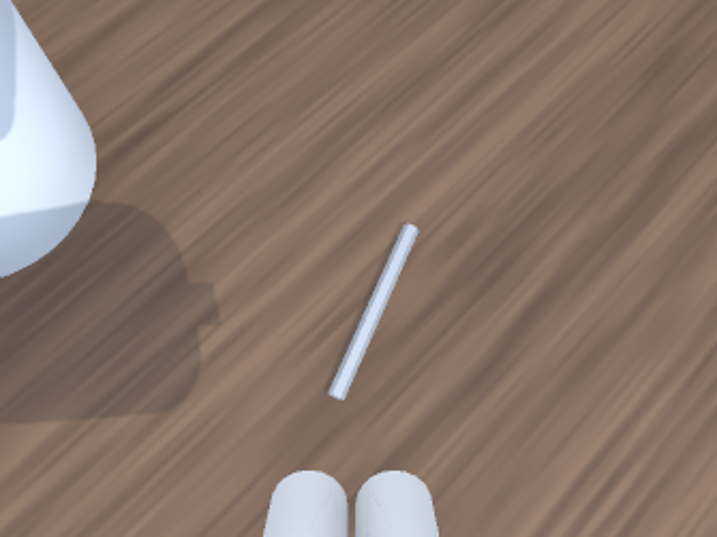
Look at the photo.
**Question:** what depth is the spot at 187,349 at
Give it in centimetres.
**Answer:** 20.0 cm

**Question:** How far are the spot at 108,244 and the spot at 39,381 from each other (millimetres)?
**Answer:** 44 mm

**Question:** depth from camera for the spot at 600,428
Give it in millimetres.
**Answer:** 203 mm

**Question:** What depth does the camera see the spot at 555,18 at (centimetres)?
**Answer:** 24.2 cm

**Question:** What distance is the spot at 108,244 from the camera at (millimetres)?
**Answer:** 206 mm

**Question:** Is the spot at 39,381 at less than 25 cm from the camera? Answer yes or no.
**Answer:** Yes

